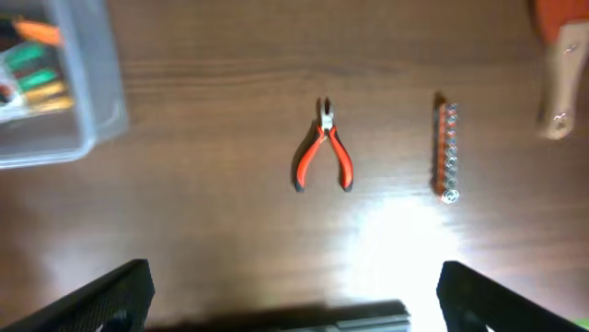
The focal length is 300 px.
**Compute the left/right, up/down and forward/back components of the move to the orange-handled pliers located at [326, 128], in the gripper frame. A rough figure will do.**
4 cm right, 4 cm down and 27 cm forward

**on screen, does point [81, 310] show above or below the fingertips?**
below

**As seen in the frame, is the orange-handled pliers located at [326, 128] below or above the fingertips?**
above

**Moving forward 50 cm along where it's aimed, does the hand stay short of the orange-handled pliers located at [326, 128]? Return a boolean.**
false

